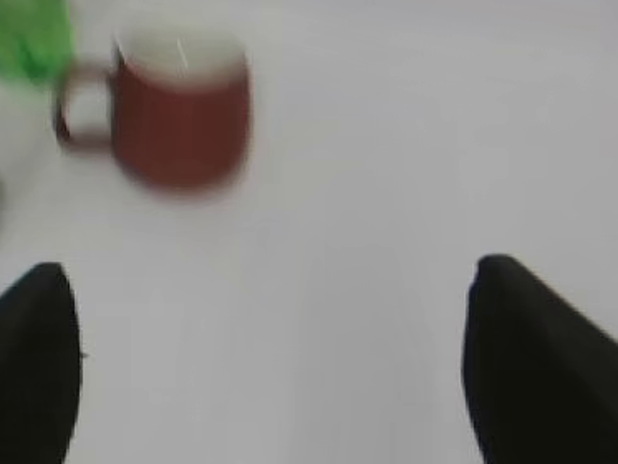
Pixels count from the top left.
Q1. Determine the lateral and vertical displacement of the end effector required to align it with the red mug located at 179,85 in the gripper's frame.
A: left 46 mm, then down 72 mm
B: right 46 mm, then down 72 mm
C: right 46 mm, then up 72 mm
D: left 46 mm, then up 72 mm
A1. A: left 46 mm, then down 72 mm

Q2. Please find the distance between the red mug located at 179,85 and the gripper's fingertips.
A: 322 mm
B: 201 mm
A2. A: 322 mm

